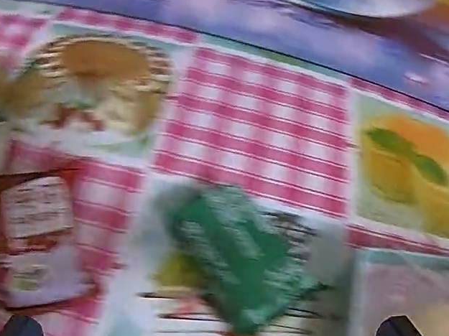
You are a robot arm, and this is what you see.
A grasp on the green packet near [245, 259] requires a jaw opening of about 4.7 cm.
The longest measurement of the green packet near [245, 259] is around 7.5 cm.
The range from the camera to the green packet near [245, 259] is 20.9 cm.
